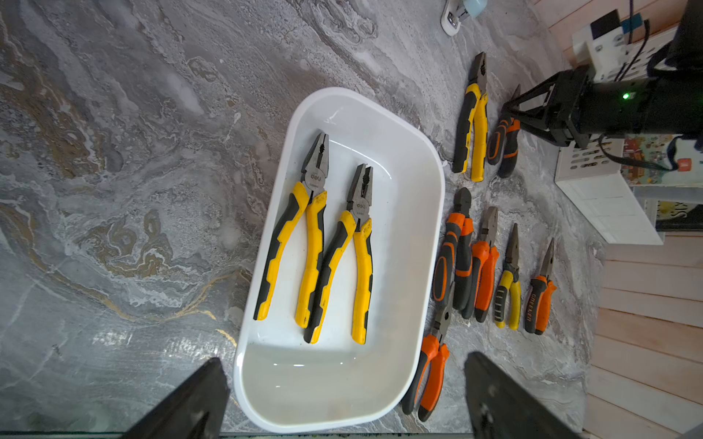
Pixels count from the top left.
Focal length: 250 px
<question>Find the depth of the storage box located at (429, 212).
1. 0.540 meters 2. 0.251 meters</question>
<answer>2</answer>
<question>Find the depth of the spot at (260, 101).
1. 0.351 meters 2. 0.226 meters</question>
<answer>2</answer>
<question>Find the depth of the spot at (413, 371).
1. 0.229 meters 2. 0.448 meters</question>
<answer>1</answer>
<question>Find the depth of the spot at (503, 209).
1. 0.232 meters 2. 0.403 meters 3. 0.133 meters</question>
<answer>2</answer>
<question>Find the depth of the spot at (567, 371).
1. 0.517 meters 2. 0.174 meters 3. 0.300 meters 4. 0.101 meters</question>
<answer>1</answer>
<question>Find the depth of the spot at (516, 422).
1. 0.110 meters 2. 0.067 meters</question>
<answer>2</answer>
